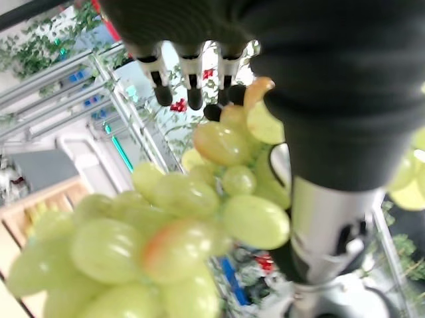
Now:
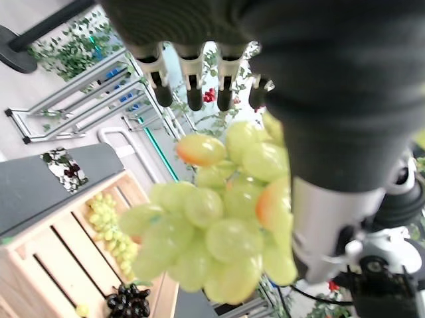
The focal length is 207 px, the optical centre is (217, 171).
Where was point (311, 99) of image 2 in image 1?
on the gripper
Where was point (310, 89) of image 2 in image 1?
on the gripper
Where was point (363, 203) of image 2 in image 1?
on the gripper
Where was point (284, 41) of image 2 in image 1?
on the gripper
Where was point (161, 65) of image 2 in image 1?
on the gripper
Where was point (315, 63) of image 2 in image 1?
on the gripper
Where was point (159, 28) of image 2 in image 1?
on the gripper
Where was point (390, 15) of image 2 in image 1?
on the gripper
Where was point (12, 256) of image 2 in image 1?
out of view
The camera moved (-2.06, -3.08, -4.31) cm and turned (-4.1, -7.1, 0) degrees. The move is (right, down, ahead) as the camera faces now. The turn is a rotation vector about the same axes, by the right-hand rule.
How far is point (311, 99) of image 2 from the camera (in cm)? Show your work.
Same point in image 1: it moves with the camera, so can't triangulate
Estimated depth ≈ 5.5 cm
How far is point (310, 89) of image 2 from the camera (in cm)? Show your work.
Same point in image 1: it moves with the camera, so can't triangulate
Estimated depth ≈ 5.4 cm
